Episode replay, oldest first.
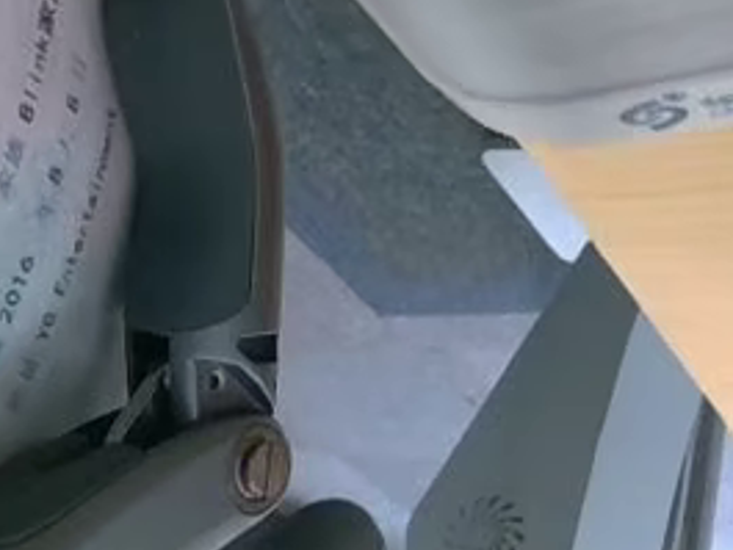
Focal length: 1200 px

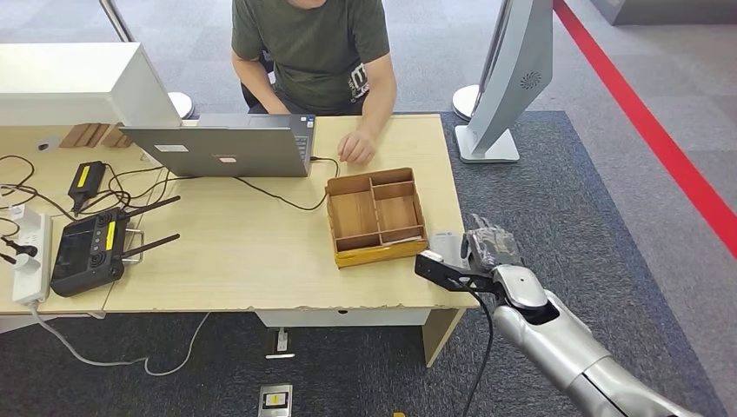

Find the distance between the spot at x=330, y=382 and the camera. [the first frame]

Approx. 8.0 ft.

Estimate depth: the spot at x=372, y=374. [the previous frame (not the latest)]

Approx. 7.6 ft.

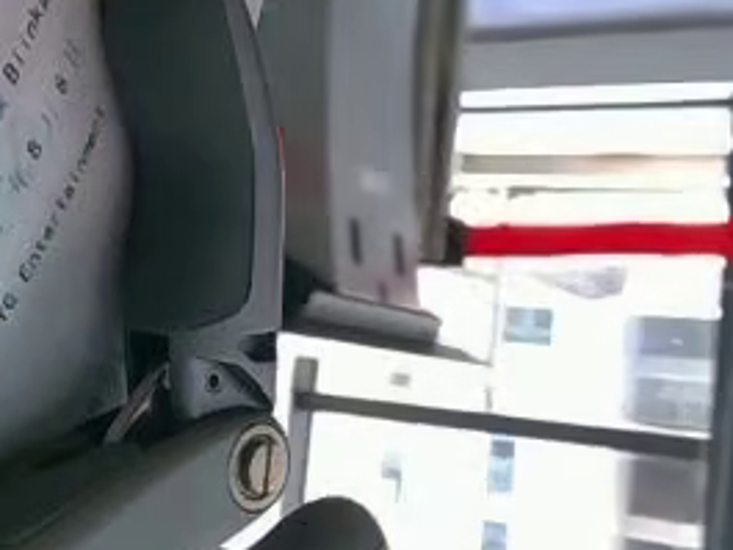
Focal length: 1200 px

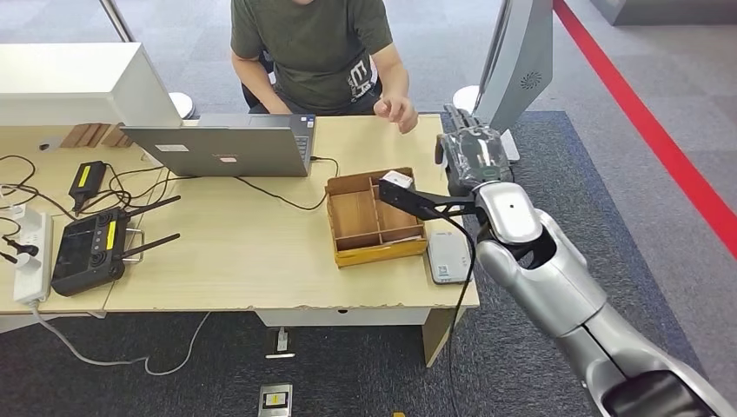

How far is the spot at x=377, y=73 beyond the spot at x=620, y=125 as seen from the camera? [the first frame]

Approx. 4.4 ft.

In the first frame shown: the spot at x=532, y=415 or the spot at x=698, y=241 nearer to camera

The spot at x=698, y=241.

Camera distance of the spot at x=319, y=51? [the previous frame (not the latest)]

Approx. 4.1 ft.

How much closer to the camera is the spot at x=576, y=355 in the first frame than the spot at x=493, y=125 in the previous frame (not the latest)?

7.7 ft.

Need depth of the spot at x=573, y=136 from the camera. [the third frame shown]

Approx. 12.0 ft.

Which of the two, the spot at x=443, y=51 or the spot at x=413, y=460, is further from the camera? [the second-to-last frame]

The spot at x=413, y=460.

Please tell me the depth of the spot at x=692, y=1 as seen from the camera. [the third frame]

Approx. 10.4 ft.

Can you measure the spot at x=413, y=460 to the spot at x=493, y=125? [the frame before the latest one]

Approx. 3.4 ft.

